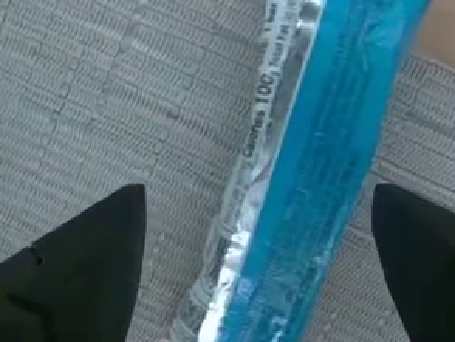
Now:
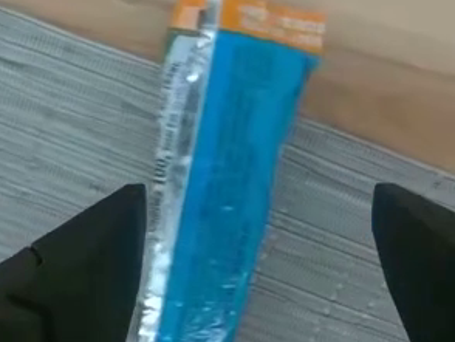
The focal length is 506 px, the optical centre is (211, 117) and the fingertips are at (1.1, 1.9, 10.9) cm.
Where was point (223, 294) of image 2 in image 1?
[317, 235]
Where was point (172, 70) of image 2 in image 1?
out of view
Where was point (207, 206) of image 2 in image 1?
[312, 133]
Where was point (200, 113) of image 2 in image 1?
[317, 24]
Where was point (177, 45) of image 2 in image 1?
out of view
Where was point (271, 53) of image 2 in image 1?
out of view
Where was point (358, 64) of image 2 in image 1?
out of view
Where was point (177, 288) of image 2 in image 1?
[268, 225]
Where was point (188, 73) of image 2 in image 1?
out of view
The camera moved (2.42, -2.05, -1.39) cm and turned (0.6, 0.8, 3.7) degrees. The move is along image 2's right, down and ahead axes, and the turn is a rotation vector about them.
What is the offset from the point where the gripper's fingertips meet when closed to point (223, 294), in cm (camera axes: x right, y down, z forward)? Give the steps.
Match in image 1: (317, 235)
Lens distortion: small
Without the rotation = (317, 235) rotated by (-0.6, -0.8, -3.7) degrees = (317, 233)
Parallax in x = 317 - 223 = 94 px
Pixels from centre = 317 - 211 = 106 px
Depth = (focal length × move right - pixels from centre × move ahead) / parallax = (506 × 2.42 - 106 × (-1.39)) / 94 = (1224.52 - (-147.34)) / 94 = 1371.86 / 94 = 14.6 cm
Right of the camera = (x - centre x) × depth / focal length = (223 - 211) × 14.6 / 506 = 0.3 cm
Down from the camera = (y - centre y) × depth / focal length = (294 - 117) × 14.6 / 506 = 5.1 cm
Offset = (right, down, depth) - fingertips = (0.3, 5.1, 14.6) - (1.1, 1.9, 10.9) = (-0.8, 3.2, 3.7) cm
If I closed now, would that point be between the fingertips? no
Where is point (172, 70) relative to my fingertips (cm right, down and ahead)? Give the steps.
Match in image 1: out of view, so can't triangulate
Estimated depth ≈ 12.9 cm
Right of the camera = (x - centre x) × depth / focal length = (172 - 211) × 12.9 / 506 = -1.0 cm
Down from the camera = (y - centre y) × depth / focal length = (70 - 117) × 12.9 / 506 = -1.2 cm
Offset = (right, down, depth) - fingertips = (-1.0, -1.2, 12.9) - (1.1, 1.9, 10.9) = (-2.1, -3.1, 2.0) cm
If I closed now, would that point be between the fingertips? no
